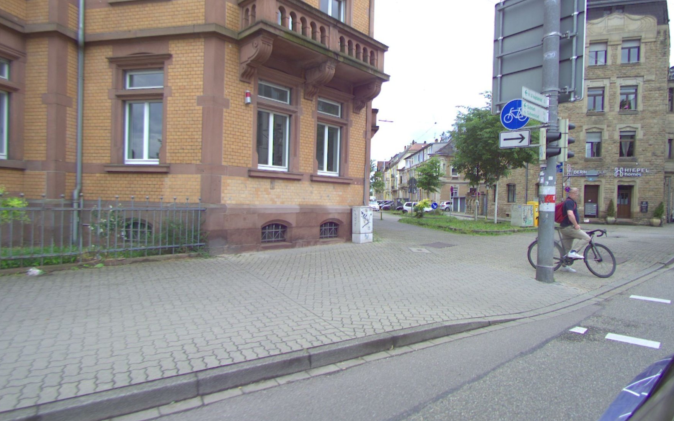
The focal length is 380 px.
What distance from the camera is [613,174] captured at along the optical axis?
99.1 ft

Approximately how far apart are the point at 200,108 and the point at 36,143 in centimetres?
383

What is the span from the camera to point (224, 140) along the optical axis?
833cm

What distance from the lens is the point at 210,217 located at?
8.07 meters

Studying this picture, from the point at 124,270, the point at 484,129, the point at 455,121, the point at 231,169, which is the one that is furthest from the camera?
the point at 455,121

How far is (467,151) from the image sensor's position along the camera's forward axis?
22.2 meters

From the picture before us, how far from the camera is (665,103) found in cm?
2910

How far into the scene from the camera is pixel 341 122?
11108 millimetres

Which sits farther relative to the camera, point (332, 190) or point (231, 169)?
point (332, 190)

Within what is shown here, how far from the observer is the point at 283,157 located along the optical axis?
10131 mm

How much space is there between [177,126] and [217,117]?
94cm

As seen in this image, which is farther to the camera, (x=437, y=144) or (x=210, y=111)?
(x=437, y=144)

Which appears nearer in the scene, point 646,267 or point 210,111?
point 210,111

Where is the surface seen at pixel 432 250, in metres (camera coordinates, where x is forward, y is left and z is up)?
(10.11, -2.51, -1.01)

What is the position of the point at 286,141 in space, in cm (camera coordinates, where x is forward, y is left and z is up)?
(988, 132, 173)

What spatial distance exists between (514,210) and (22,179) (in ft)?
59.3

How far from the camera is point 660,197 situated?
2943 centimetres

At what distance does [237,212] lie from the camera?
336 inches

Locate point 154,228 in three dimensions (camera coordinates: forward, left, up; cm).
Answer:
(740, 359, -33)

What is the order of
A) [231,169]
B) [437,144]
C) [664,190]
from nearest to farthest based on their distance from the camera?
[231,169] → [664,190] → [437,144]

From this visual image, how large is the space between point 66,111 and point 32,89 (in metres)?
0.84

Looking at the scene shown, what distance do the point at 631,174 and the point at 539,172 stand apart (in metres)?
6.51

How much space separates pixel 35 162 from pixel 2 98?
1.56 metres
